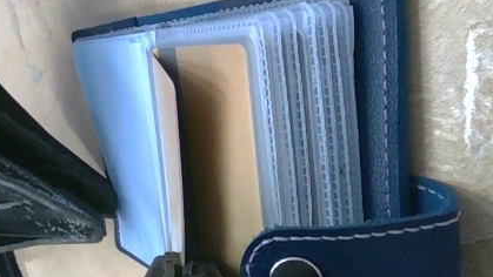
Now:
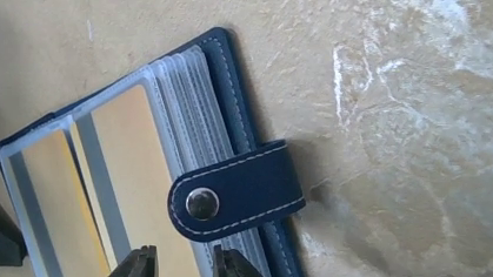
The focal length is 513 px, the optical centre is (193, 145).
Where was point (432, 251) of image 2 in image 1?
out of view
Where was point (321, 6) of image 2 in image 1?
out of view
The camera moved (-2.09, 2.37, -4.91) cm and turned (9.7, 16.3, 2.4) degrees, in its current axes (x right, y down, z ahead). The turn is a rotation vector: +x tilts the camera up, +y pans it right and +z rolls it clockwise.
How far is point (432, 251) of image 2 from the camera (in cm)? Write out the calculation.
Same point in image 1: out of view, so can't triangulate
Depth by eye ≈ 14.1 cm
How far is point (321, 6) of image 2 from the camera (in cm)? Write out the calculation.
Same point in image 1: out of view, so can't triangulate
Depth by eye ≈ 15.2 cm
